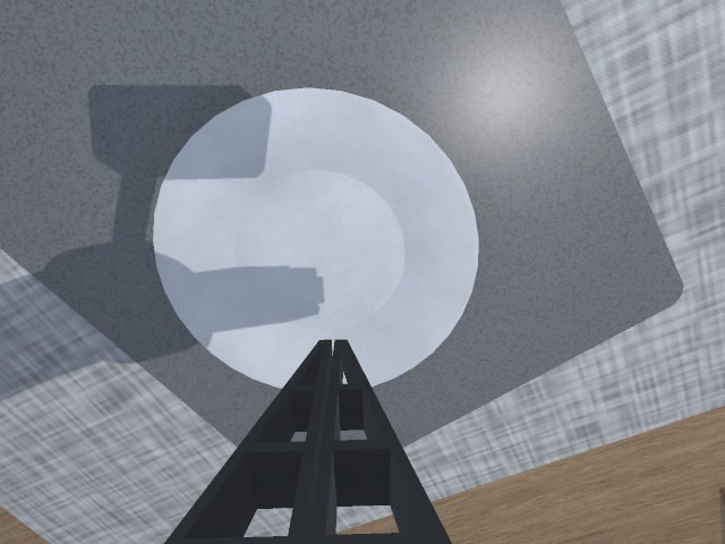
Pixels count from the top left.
<question>I want to know how far the spot at pixel (78, 256) is from the camera. I need it in mm. Roughly is fine. Answer in JSON.</question>
<answer>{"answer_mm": 210}</answer>
<question>Depth-wise, which is further back, the spot at pixel (610, 465) or the plate located at (315, 235)? Answer in JSON.</question>
<answer>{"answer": "spot at pixel (610, 465)"}</answer>
<question>Depth estimate for the spot at pixel (195, 381), please. I need it in mm. Roughly is fine. Answer in JSON.</question>
<answer>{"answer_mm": 245}</answer>
